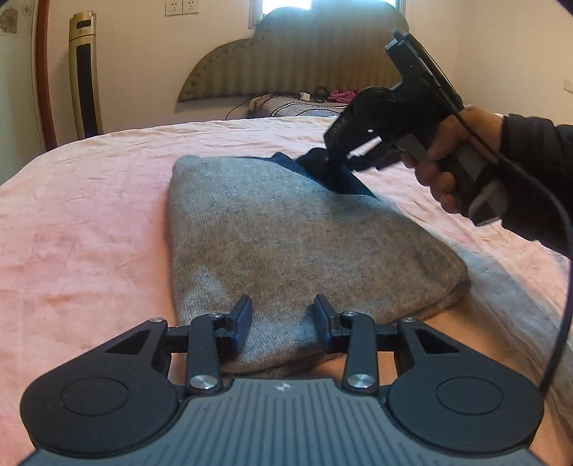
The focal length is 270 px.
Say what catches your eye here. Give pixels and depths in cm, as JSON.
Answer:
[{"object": "pink bedsheet", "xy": [90, 215], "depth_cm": 24.2}, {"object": "grey knit garment", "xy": [287, 244], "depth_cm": 17.9}, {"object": "gold tower fan", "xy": [84, 75], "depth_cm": 70.4}, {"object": "padded headboard", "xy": [304, 54], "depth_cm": 118.8}]

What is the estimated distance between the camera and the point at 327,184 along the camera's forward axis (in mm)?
265

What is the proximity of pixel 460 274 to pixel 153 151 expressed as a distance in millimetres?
465

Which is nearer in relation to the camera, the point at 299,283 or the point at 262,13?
the point at 299,283

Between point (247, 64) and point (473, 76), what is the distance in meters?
1.795

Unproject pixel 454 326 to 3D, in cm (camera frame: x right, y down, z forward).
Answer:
(12.3, 6.2, 15.6)

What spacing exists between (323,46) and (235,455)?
63.38 inches

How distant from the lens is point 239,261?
166 millimetres

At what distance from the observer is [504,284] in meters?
0.187

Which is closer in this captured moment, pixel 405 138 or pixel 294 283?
pixel 294 283

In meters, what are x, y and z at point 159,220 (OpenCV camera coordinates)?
(-0.120, -0.018, 0.242)

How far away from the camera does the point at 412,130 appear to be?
7.58 inches

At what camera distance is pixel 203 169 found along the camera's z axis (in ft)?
0.763

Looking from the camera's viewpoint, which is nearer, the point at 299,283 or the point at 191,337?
the point at 191,337

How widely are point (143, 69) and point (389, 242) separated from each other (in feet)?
4.316

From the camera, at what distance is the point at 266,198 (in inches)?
8.20

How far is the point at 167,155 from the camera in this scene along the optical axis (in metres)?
0.391

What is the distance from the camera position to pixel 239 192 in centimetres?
21.1
